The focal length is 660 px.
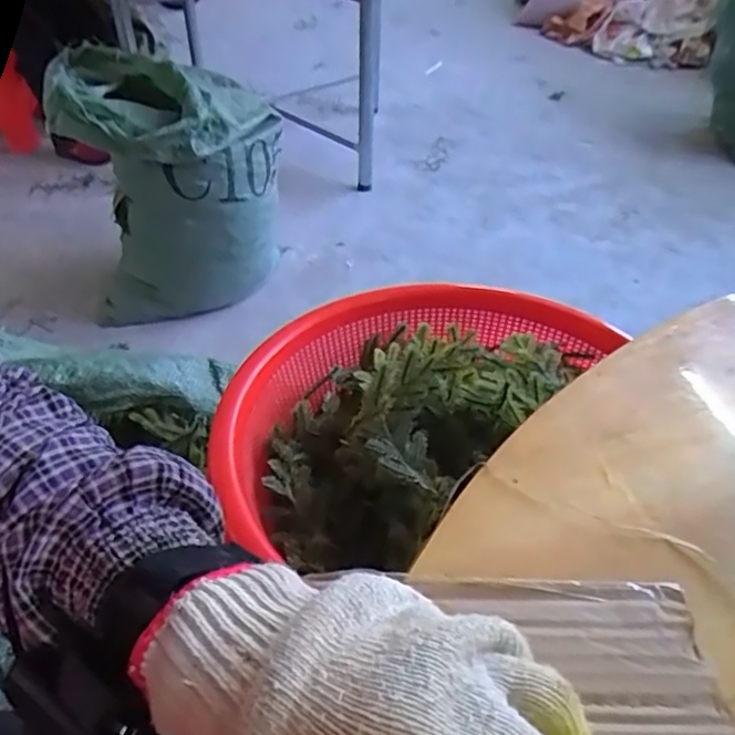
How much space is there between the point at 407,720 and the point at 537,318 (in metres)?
0.572

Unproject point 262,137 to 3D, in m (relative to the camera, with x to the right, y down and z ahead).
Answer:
(-0.216, -0.475, 1.366)

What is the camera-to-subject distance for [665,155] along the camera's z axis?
2.192m

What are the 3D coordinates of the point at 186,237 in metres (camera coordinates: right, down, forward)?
(-0.399, -0.287, 1.458)

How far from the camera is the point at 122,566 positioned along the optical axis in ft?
0.847

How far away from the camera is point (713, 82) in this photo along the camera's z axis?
2268 millimetres

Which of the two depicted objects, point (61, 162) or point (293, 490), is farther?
point (61, 162)

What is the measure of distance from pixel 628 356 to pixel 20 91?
92.44 inches

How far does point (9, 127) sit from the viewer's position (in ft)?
7.164

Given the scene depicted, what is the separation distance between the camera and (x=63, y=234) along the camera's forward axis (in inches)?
72.94

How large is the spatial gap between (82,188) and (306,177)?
2.233 ft

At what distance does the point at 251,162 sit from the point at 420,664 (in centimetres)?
131.4

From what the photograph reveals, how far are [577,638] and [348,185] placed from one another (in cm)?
192.0

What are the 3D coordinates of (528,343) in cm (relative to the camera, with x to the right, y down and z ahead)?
(15.5, -2.3, 63.4)

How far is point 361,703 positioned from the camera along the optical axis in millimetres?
195

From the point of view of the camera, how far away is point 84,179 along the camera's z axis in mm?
2029

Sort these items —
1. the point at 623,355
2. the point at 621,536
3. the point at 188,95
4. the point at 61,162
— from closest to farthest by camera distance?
the point at 621,536
the point at 623,355
the point at 188,95
the point at 61,162

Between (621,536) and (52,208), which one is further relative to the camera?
(52,208)

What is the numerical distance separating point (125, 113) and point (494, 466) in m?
1.208

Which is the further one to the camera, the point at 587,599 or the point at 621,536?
the point at 621,536

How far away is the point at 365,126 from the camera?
2099 millimetres

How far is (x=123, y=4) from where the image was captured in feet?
6.036

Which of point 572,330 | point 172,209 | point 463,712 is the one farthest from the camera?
point 172,209
